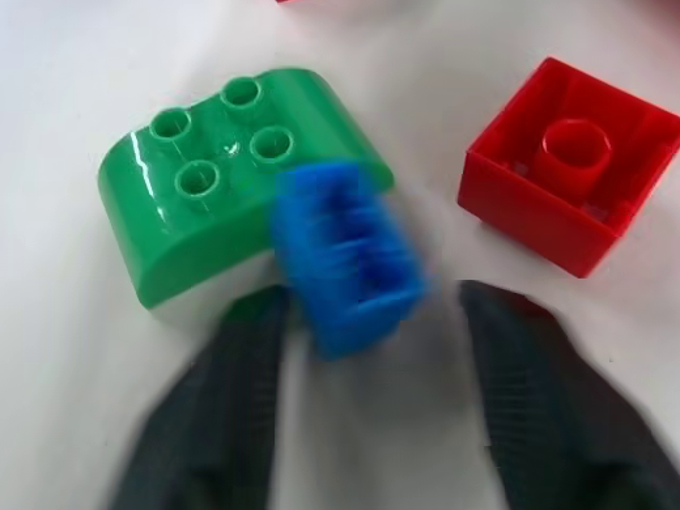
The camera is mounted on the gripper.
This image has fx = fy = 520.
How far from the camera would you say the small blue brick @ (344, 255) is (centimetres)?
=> 8.8
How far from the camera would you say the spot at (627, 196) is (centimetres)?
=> 9.2
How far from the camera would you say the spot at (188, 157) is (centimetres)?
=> 10.4
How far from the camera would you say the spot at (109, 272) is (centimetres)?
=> 12.0
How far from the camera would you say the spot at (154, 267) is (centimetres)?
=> 9.8
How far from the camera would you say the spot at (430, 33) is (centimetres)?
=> 14.1
